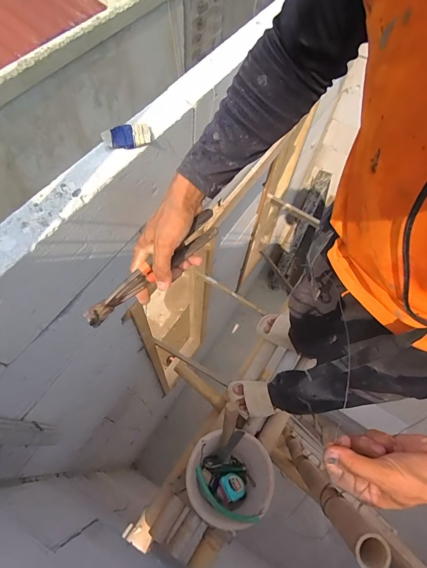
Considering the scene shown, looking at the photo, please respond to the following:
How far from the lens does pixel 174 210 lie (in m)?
0.415

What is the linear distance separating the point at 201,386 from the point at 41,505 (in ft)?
2.102

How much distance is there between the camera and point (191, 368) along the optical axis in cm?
136.0

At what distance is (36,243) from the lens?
518 millimetres

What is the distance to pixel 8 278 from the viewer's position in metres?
0.504

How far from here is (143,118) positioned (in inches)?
25.85

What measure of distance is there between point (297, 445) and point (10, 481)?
1.105m

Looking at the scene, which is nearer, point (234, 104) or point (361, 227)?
point (361, 227)

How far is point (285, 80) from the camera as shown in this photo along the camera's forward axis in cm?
37.7

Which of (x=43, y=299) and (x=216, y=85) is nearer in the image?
(x=43, y=299)

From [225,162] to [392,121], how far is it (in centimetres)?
21.3

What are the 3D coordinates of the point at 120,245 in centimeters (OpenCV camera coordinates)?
(-20.7, -8.7, 74.6)

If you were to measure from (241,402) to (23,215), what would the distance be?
0.962 m

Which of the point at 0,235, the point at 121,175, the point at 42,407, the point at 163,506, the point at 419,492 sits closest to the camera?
the point at 419,492

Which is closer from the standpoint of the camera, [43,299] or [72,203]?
[72,203]

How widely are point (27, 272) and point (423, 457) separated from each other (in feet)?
1.933

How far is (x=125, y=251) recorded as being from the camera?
77.6 centimetres

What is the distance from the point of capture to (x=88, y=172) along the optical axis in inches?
23.16

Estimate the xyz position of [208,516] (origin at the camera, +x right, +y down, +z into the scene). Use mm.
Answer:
(-13, 645, 926)

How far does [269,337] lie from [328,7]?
1153 mm

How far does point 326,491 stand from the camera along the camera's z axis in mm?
692

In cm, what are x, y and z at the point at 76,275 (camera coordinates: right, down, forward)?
(-27.1, -1.6, 66.2)

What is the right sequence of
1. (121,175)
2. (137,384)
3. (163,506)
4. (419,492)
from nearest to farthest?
(419,492) < (121,175) < (163,506) < (137,384)
